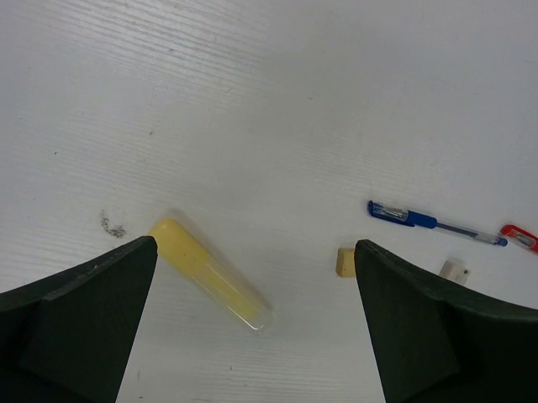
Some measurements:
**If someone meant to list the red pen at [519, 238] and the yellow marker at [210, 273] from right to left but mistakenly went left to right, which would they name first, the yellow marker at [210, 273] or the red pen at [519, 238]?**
The yellow marker.

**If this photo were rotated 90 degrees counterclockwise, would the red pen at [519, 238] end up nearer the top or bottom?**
Top.

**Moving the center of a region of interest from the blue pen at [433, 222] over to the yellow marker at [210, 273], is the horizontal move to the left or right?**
Left.

